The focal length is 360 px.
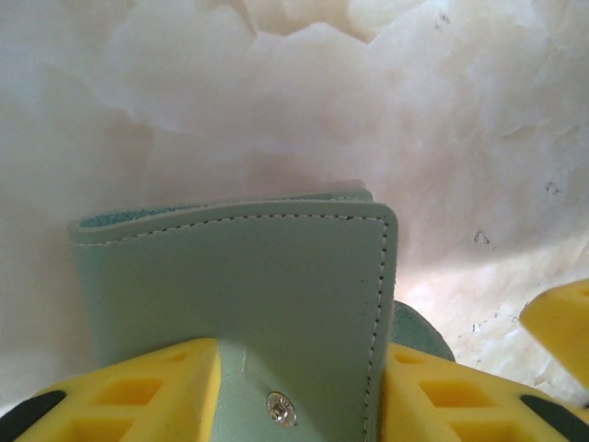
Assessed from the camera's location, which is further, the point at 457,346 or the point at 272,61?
the point at 457,346

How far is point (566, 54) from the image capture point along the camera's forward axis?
0.15 meters

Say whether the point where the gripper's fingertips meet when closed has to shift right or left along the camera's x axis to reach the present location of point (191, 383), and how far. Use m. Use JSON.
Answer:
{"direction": "left", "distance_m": 0.020}

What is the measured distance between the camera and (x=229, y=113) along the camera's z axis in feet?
0.29

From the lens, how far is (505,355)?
0.22 m

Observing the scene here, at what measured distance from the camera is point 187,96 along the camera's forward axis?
3.26 inches

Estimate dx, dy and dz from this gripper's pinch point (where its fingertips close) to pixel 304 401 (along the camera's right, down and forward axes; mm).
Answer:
(3, 6, -12)

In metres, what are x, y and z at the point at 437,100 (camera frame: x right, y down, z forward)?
(0.050, -0.041, 0.121)

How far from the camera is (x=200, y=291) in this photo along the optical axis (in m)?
0.08

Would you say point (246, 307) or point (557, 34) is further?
point (557, 34)

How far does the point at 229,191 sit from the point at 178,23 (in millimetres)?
40

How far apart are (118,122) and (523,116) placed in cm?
15.1

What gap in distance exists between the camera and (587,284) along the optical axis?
4.53 inches

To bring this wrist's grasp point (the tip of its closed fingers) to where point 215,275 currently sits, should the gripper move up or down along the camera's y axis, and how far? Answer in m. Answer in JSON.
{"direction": "up", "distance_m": 0.023}

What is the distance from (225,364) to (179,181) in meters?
0.04

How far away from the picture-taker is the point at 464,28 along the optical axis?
11.6cm

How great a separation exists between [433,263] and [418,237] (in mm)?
18

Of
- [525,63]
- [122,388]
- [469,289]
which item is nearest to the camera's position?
[122,388]

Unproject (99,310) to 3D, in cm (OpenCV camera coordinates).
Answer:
(-4.1, 1.9, 7.9)

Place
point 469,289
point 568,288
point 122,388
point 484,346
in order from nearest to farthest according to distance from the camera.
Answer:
point 122,388 < point 568,288 < point 469,289 < point 484,346

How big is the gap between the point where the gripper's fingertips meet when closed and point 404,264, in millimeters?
67

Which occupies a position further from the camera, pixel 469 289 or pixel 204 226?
pixel 469 289

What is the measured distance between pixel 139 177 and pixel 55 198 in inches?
0.69

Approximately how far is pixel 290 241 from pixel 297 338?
0.86 inches

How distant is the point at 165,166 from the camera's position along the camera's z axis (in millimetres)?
86

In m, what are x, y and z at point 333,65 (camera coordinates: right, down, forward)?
(0.012, -0.043, 0.098)

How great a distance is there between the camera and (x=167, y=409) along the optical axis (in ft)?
0.19
